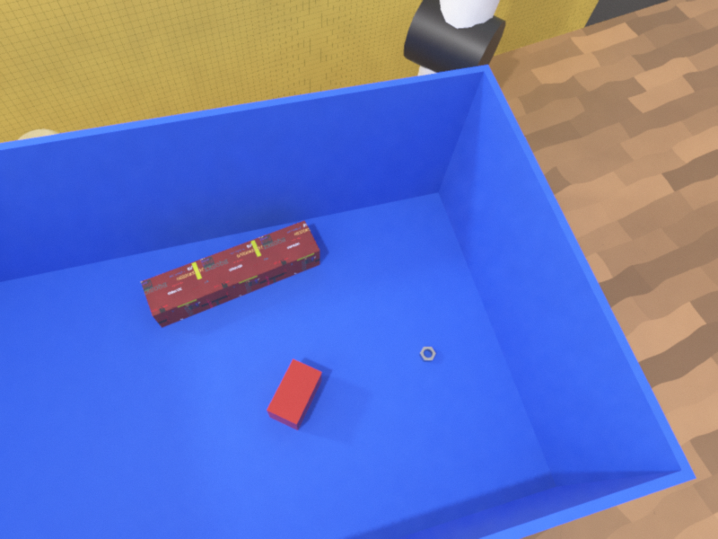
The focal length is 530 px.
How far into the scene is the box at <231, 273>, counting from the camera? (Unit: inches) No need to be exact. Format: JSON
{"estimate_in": 24}
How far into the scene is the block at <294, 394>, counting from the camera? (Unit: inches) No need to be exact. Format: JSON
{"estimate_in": 22}
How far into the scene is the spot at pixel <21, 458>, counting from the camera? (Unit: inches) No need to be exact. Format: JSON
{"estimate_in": 21}
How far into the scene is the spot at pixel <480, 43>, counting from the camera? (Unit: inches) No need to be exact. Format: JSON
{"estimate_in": 23}
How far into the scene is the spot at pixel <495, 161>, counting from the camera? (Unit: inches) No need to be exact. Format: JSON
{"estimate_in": 21}
